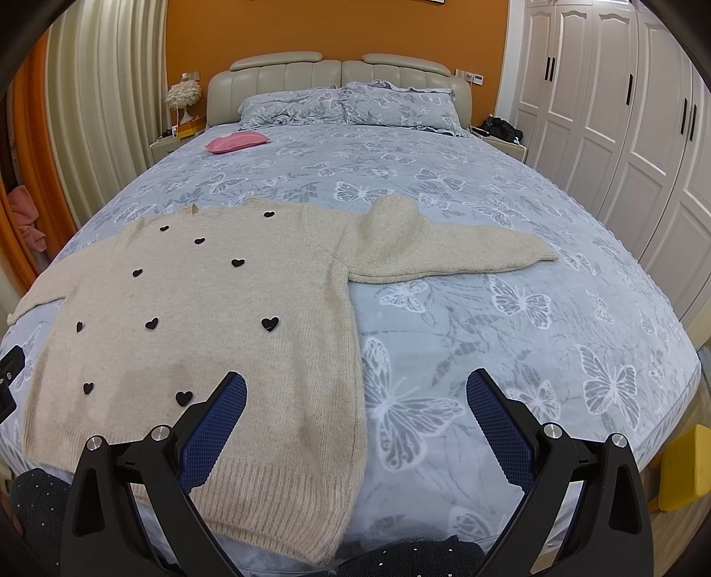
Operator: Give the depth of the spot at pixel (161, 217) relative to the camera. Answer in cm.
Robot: Approx. 45.8 cm.
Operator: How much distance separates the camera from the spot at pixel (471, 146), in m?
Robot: Approx. 1.111 m.
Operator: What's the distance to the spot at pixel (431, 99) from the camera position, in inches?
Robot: Approx. 49.4 in.
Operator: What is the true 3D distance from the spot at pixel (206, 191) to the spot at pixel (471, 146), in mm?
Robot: Approx. 1173 mm.
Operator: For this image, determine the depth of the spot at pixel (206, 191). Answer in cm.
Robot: Approx. 57.0 cm.
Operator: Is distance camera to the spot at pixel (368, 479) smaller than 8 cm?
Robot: No.
